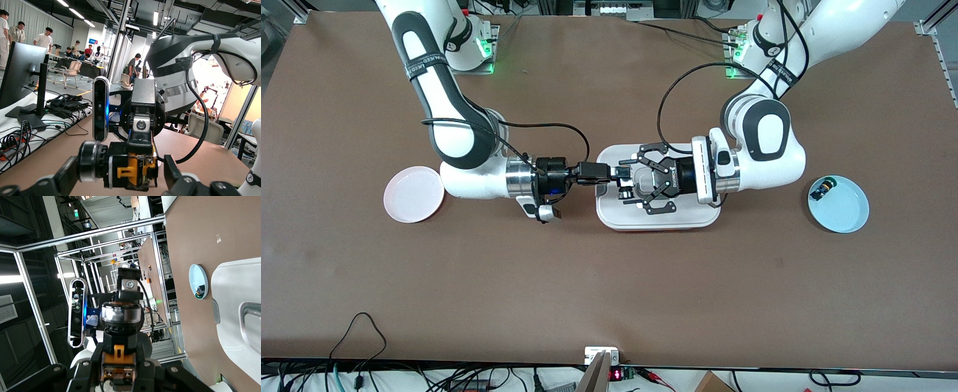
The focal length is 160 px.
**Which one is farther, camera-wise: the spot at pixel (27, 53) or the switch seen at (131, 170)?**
The spot at pixel (27, 53), I'd say.

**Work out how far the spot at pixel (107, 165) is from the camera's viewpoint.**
14.4 centimeters from the camera.

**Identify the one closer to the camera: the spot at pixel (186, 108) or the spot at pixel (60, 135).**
The spot at pixel (186, 108) is the nearer one.

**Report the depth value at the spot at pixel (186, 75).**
It's roughly 35.6 centimeters from the lens.

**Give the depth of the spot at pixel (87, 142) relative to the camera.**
It's 16.0 centimeters away.

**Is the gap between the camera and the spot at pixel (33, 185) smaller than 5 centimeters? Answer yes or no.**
No.

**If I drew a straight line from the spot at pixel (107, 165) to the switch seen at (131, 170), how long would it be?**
About 2.2 centimeters apart.

